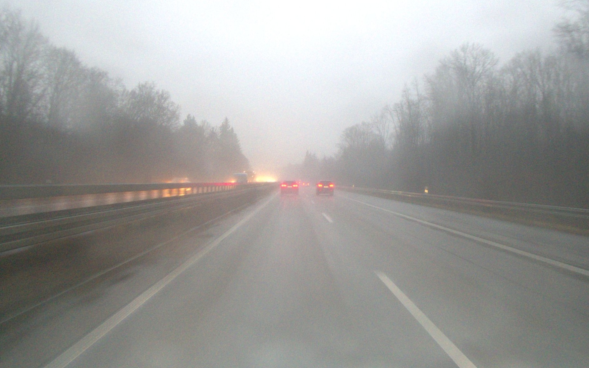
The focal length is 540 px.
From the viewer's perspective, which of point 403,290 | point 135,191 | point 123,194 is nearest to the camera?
point 403,290

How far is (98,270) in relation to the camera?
8164mm

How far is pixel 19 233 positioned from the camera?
7.62 m

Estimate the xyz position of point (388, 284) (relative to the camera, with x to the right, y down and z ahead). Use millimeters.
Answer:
(1401, 1426, 8051)

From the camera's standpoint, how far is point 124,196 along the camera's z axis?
13.2 metres

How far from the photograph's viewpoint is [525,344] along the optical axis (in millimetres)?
5209

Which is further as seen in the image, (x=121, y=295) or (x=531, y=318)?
(x=121, y=295)

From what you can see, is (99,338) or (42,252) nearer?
(99,338)

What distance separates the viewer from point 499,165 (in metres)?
40.2

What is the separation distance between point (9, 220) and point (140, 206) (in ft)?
21.7

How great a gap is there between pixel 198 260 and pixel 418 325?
18.1 ft

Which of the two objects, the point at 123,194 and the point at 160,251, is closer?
the point at 160,251

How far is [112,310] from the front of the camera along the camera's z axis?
6394 millimetres

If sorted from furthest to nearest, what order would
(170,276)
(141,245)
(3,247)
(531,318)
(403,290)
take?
1. (141,245)
2. (170,276)
3. (403,290)
4. (3,247)
5. (531,318)

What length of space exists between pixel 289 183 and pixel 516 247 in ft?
140

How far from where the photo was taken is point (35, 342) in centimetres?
528

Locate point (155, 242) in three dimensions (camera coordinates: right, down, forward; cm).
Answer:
(-305, 122, 1201)

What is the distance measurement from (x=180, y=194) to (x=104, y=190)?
8287 mm

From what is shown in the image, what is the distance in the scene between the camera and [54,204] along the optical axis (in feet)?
29.8

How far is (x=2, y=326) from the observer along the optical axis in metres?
5.38

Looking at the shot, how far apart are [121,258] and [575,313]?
274 inches

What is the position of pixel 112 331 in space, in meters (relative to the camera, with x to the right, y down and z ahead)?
(-1.81, 1.40, 5.45)

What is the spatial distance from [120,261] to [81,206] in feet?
7.14
